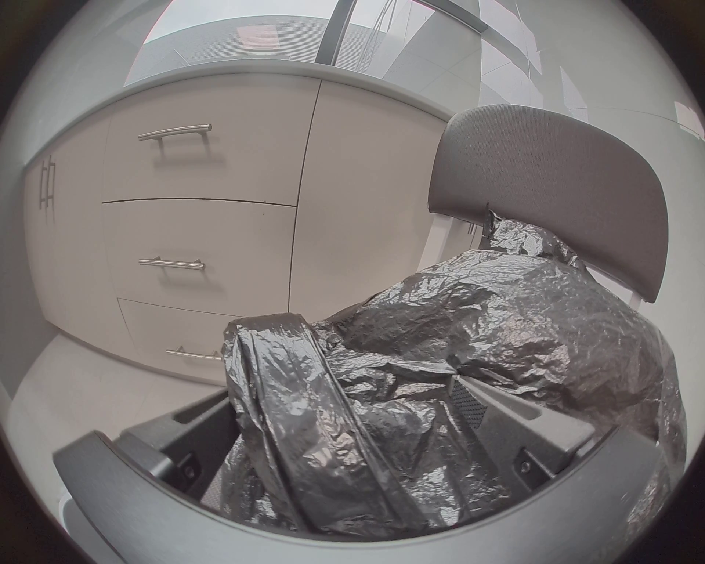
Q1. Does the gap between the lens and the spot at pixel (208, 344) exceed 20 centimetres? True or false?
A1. true

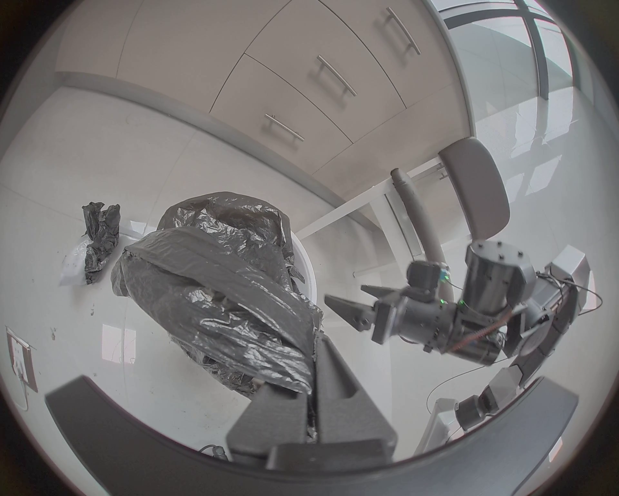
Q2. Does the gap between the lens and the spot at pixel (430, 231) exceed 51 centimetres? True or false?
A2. false

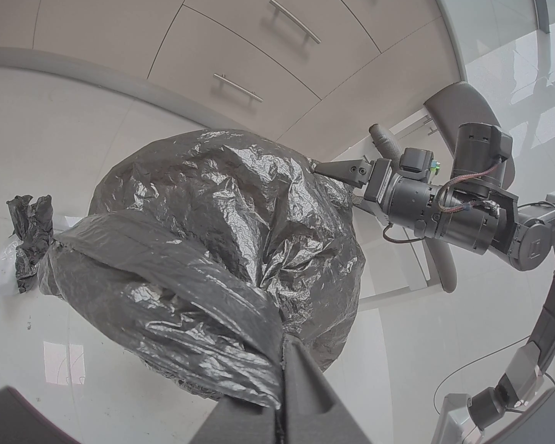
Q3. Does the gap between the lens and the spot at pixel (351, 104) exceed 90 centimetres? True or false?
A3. false

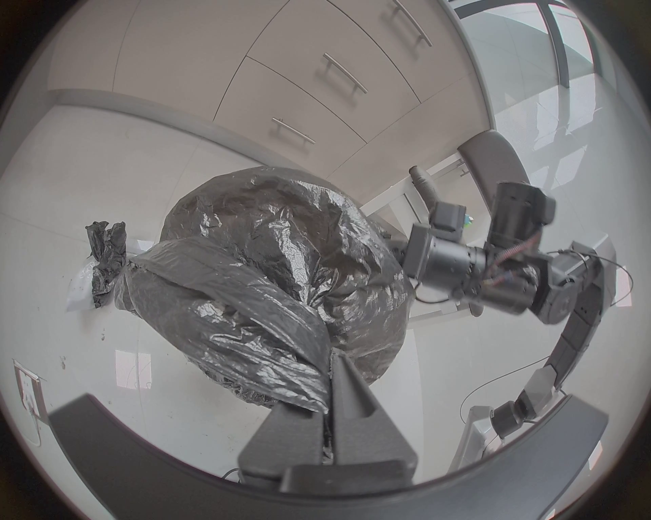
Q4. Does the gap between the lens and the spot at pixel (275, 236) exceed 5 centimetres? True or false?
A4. true

